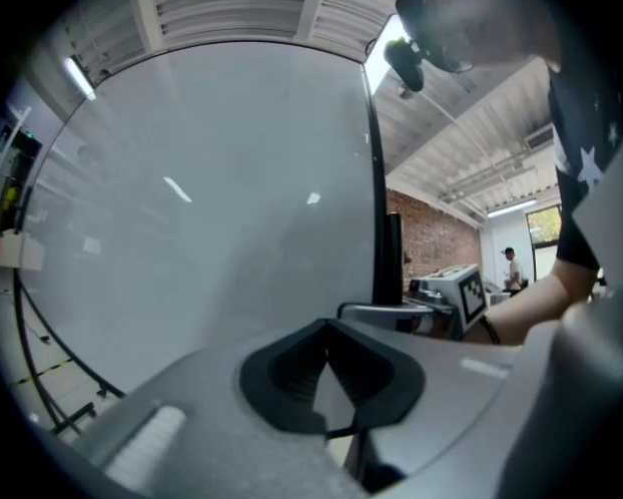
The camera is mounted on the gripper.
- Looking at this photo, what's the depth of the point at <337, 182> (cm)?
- Its depth is about 17.4 centimetres.
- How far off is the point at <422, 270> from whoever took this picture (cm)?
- The point at <422, 270> sits about 171.7 centimetres away.
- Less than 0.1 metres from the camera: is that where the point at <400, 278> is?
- no
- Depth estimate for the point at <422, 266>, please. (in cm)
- I'd say 172.6 centimetres.
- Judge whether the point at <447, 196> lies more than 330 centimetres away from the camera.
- no
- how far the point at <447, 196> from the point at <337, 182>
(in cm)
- They're about 274.6 centimetres apart.
